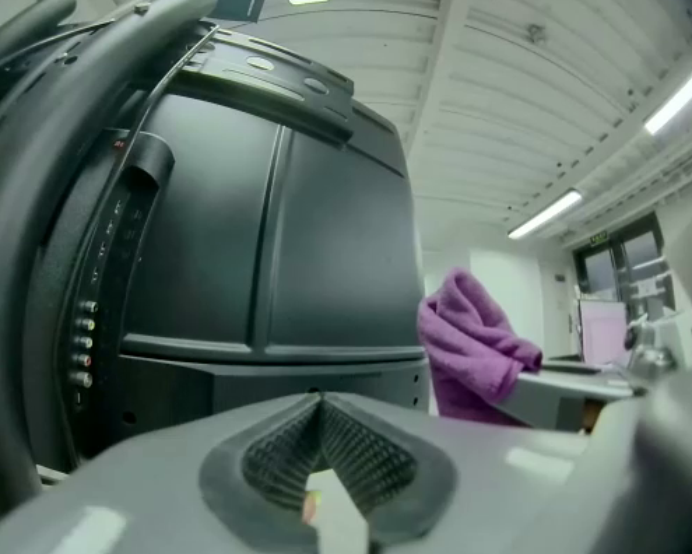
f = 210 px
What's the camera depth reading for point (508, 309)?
281.5 centimeters
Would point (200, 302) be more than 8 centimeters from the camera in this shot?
yes
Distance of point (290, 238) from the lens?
22.5 centimeters
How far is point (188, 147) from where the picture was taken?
18.0 centimeters
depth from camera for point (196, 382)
12.6 centimeters
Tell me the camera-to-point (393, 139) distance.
42.3 centimeters
